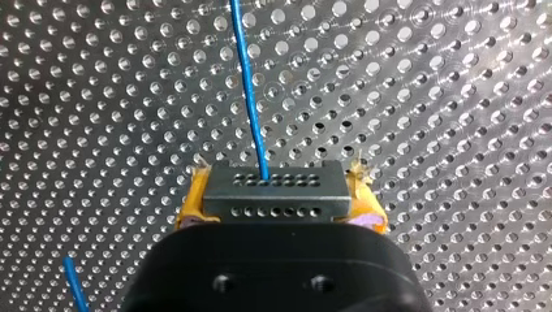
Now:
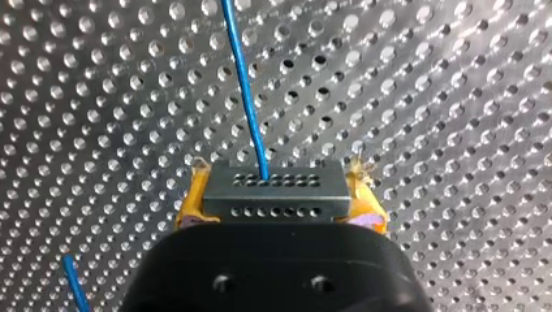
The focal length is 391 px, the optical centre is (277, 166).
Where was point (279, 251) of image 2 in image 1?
on the gripper
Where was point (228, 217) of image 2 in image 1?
on the gripper
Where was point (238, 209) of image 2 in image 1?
on the gripper
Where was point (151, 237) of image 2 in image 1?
hidden
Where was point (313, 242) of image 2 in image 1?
on the gripper
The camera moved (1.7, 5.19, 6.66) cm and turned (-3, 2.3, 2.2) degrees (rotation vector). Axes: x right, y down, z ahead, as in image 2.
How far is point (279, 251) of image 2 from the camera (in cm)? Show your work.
Same point in image 1: it moves with the camera, so can't triangulate
Depth by eye ~ 8.1 cm
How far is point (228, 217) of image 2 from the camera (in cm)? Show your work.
Same point in image 1: it moves with the camera, so can't triangulate
Depth by eye ~ 11.3 cm
